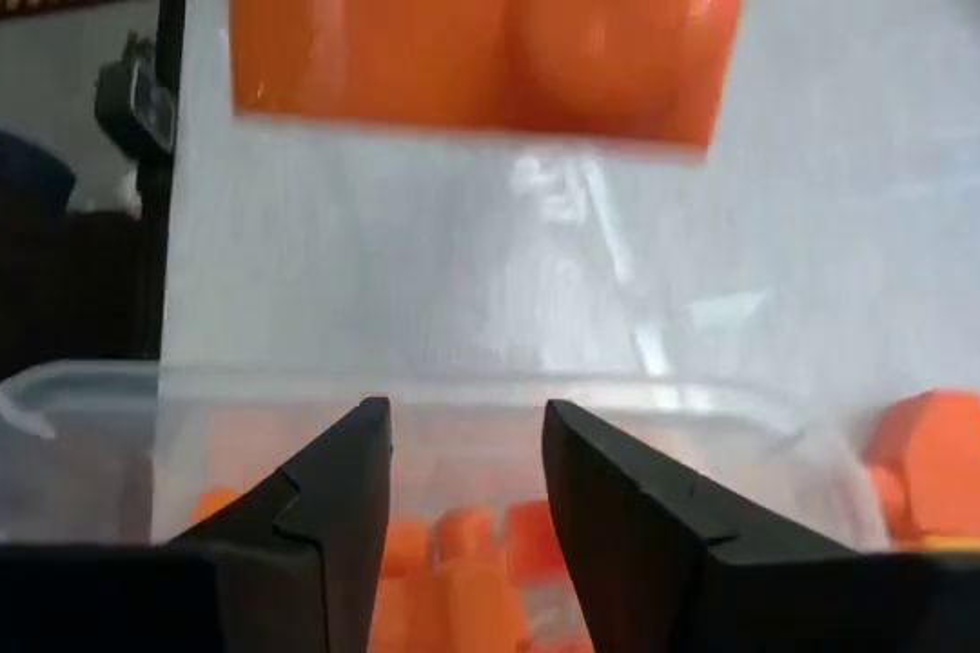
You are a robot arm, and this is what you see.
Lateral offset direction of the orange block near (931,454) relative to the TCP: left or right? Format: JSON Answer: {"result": "right"}
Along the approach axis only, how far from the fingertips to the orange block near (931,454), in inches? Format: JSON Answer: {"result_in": 4.9}
